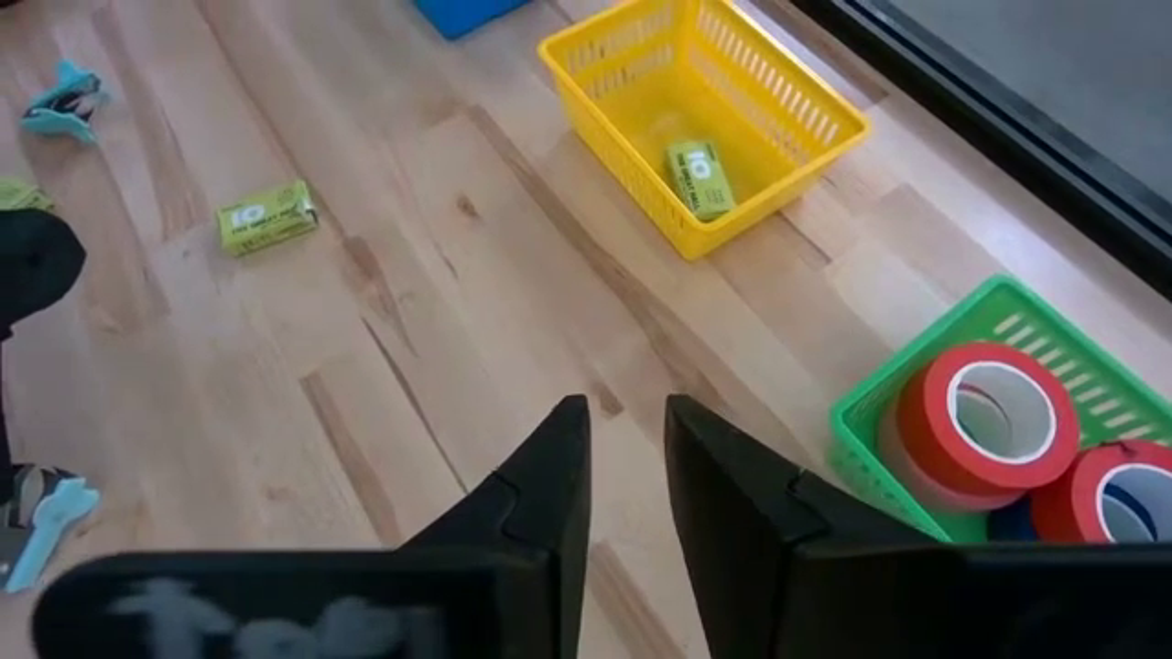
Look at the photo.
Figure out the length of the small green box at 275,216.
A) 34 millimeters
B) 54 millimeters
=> B
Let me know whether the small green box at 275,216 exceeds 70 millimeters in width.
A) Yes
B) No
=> B
